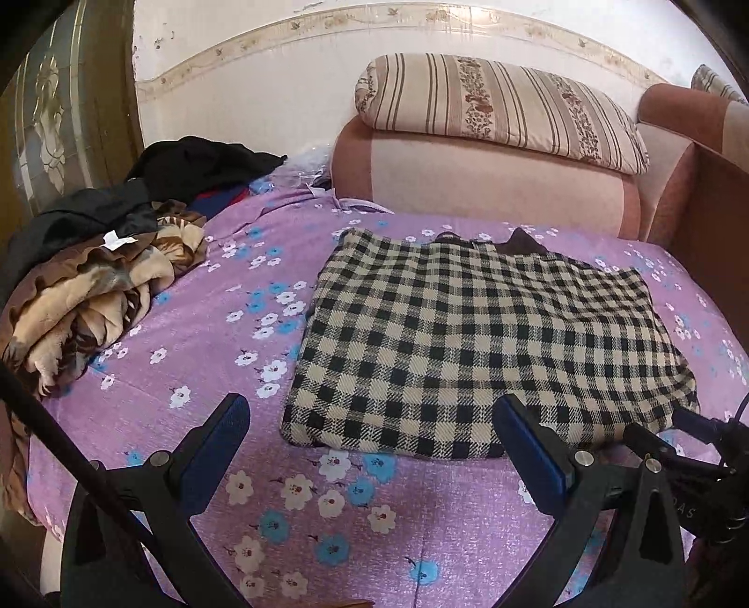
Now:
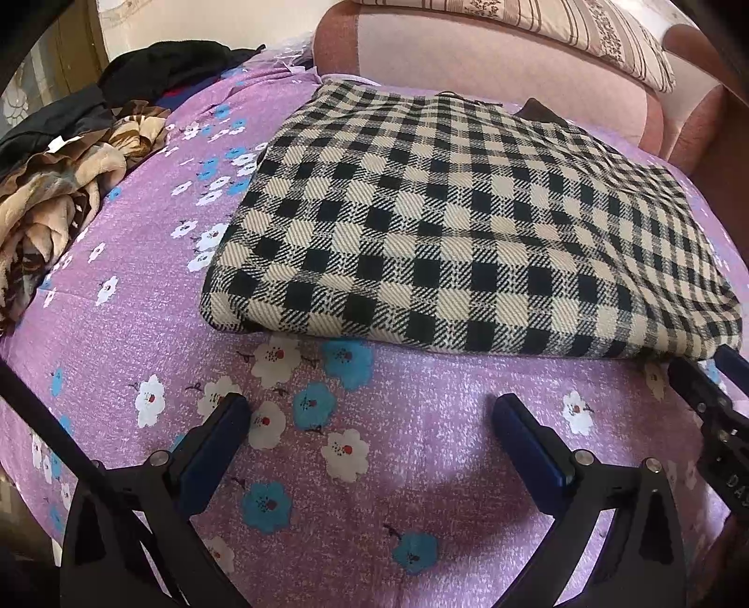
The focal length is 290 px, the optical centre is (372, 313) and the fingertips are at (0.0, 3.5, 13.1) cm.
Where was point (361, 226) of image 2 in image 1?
[387, 382]
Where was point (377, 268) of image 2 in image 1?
[398, 410]
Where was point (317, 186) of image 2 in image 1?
[356, 350]
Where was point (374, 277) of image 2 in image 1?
[396, 415]
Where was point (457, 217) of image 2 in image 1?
[449, 371]
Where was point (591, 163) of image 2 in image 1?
[560, 294]
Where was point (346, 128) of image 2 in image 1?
[372, 293]
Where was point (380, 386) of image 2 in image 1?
[400, 479]
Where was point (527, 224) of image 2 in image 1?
[498, 370]
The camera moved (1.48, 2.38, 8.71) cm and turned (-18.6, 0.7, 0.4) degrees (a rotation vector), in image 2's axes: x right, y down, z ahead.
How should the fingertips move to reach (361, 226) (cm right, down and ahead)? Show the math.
Match in image 1: (387, 382)
Lens distortion: too large to triangulate
Depth by eye ≈ 14.1 cm
Right of the camera ≈ -0.6 cm
Down from the camera ≈ -4.4 cm
Offset = (right, down, depth) - fingertips = (-0.6, -4.4, 14.1) - (0.0, 3.5, 13.1) = (-0.6, -7.9, 1.0) cm
Would the fingertips close on that exact spot? no
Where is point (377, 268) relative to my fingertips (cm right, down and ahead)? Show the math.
Match in image 1: (398, 410)
Lens distortion: too large to triangulate
Depth by eye ≈ 13.7 cm
Right of the camera = (x - centre x) · depth / focal length = (377 - 372) · 13.7 / 290 = 0.2 cm
Down from the camera = (y - centre y) · depth / focal length = (268 - 313) · 13.7 / 290 = -2.1 cm
Offset = (right, down, depth) - fingertips = (0.2, -2.1, 13.7) - (0.0, 3.5, 13.1) = (0.2, -5.6, 0.6) cm
Would the fingertips close on that exact spot? no
